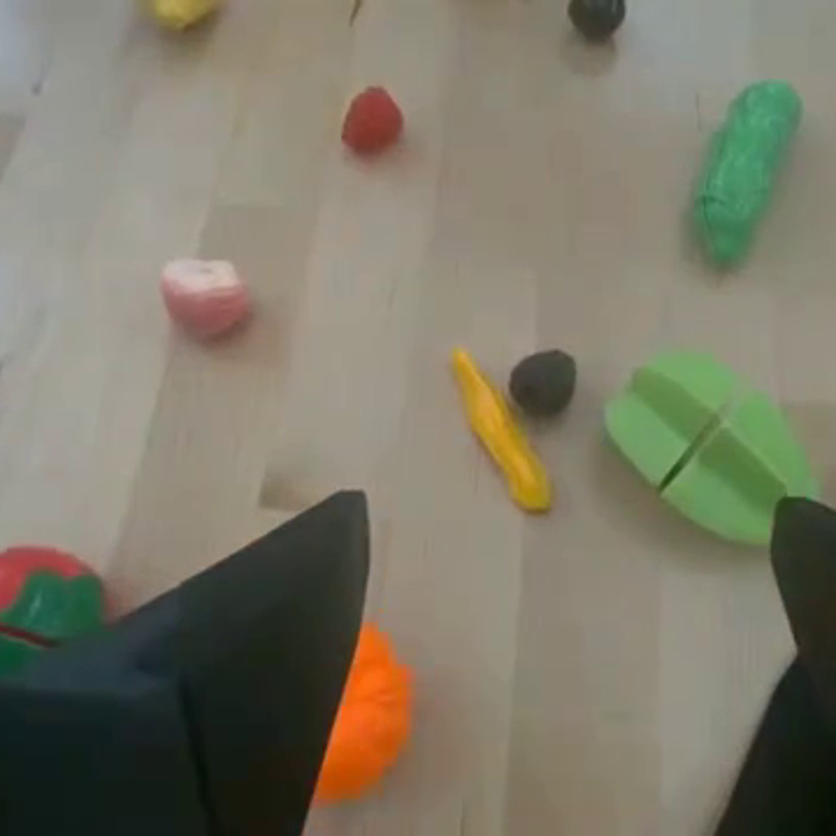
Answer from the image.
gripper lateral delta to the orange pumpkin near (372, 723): 4.8 centimeters left.
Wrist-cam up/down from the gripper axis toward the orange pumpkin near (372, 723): Down.
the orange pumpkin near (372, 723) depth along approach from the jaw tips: 7.1 centimeters.
